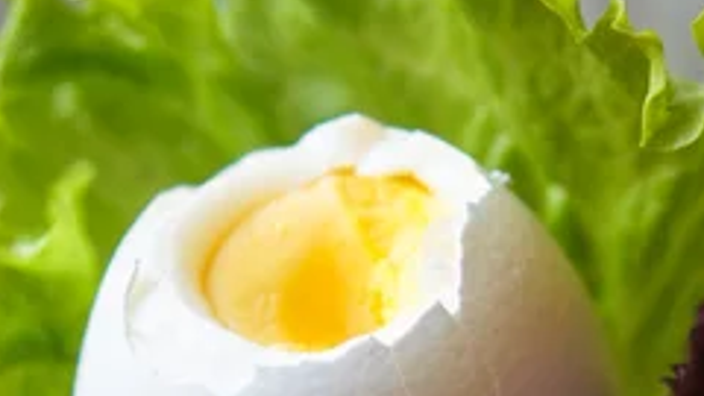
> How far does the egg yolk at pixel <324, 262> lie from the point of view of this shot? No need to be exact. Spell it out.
two hundred twelve millimetres
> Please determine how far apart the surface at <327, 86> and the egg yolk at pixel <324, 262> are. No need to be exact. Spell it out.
thirty millimetres
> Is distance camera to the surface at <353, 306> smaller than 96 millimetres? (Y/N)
N
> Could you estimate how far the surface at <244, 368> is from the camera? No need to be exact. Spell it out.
two hundred three millimetres
